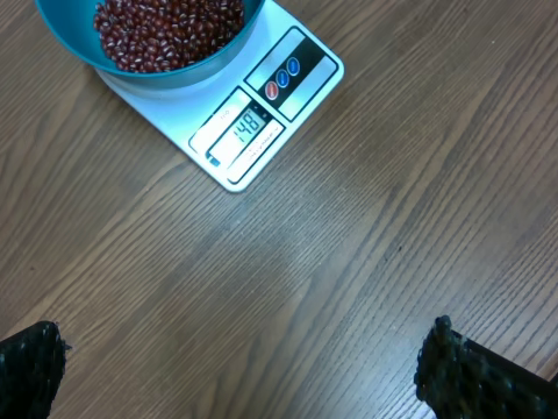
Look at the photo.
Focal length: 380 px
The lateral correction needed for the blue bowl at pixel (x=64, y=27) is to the left.
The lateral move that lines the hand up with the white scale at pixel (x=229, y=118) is 1.6 centimeters left.
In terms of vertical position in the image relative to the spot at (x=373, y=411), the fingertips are further up.
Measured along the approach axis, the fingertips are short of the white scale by 25.4 centimeters.
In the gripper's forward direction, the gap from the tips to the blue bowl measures 22.4 centimeters.
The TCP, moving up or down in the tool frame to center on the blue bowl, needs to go 7.2 centimeters up.
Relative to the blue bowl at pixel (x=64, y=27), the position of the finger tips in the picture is lower.
